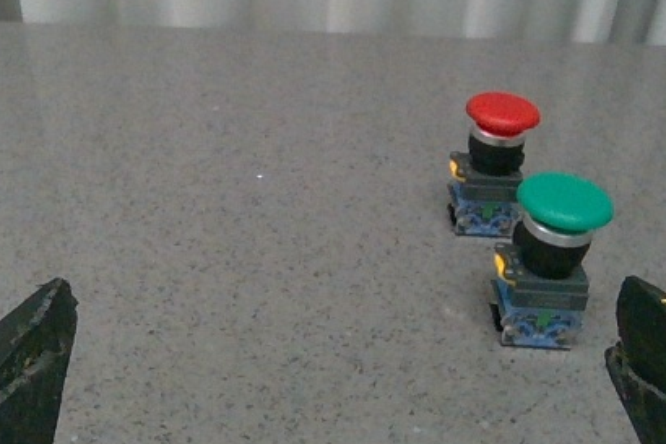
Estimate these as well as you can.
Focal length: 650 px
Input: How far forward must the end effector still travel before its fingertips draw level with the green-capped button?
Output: 142 millimeters
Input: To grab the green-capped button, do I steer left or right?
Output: Right
